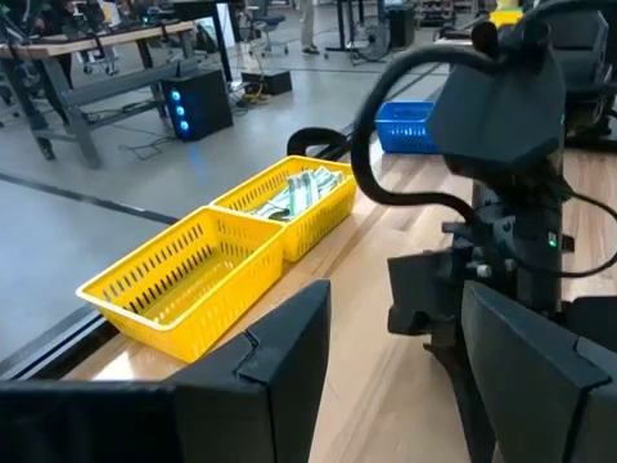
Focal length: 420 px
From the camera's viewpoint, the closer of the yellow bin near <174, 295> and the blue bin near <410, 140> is the yellow bin.
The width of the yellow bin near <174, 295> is 16cm.
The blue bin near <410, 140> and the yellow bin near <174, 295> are 43cm apart.
